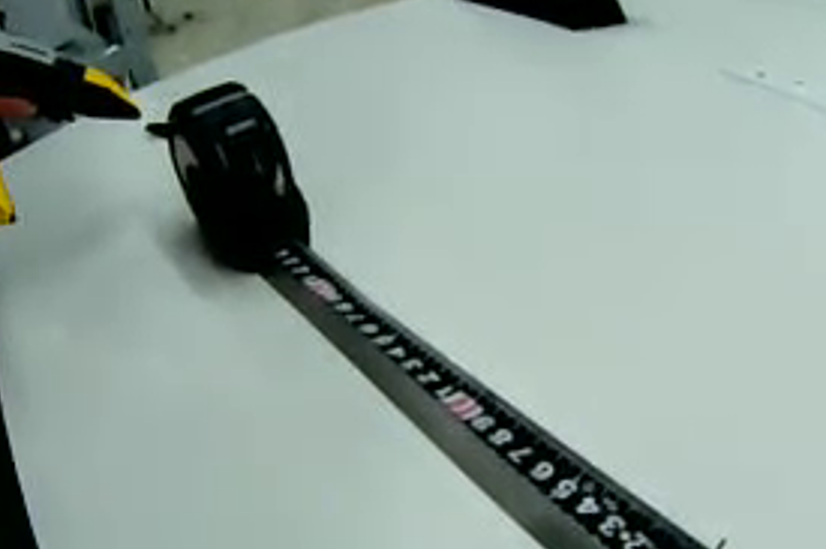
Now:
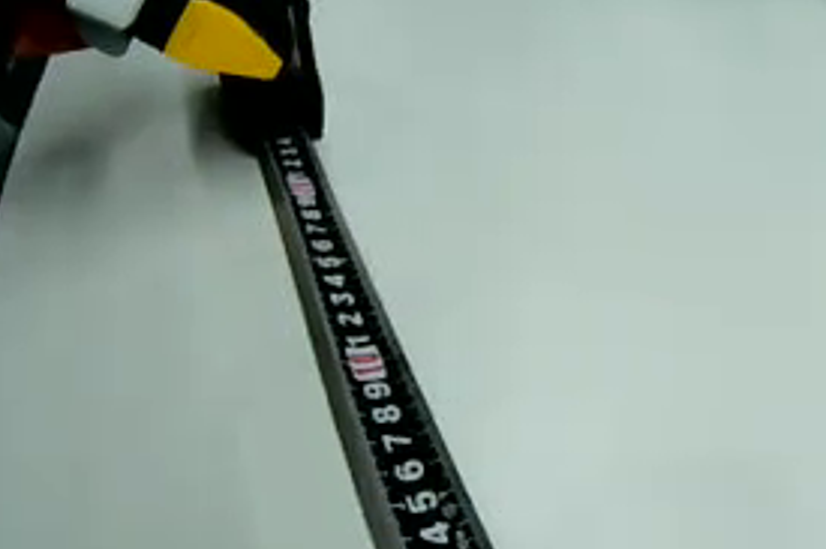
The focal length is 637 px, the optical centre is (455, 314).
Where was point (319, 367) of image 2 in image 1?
[415, 421]
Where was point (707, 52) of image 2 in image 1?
[594, 101]
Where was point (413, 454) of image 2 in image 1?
[538, 458]
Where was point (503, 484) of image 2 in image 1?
[601, 460]
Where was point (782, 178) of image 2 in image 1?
[694, 184]
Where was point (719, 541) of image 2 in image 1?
[769, 446]
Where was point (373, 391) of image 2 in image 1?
[480, 424]
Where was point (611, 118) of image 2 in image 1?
[545, 173]
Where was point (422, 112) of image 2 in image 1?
[388, 205]
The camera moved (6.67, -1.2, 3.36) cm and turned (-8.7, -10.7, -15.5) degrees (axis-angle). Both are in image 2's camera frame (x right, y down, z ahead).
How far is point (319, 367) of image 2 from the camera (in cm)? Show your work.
In image 1: (415, 421)
Lens distortion: small
Corrected for the turn = (415, 421) rotated by (8.7, 10.7, 15.5) degrees = (519, 326)
Shift in x = 519 − 319 = 200 px
Pixels from centre = 519 − 455 = 64 px
Depth = (focal length × move right − pixels from centre × move ahead) / shift = (637 × 6.67 − 64 × 3.36) / 200 = (4248.79 − 215.04) / 200 = 4033.75 / 200 = 20.2 cm
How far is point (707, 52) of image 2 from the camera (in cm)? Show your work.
In image 1: (594, 101)
Lens distortion: too large to triangulate
Depth by eye ≈ 34.1 cm
